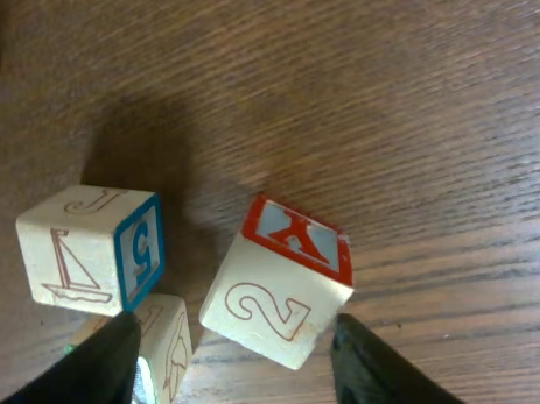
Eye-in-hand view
the block seen at (281, 288) left/right of gripper: right
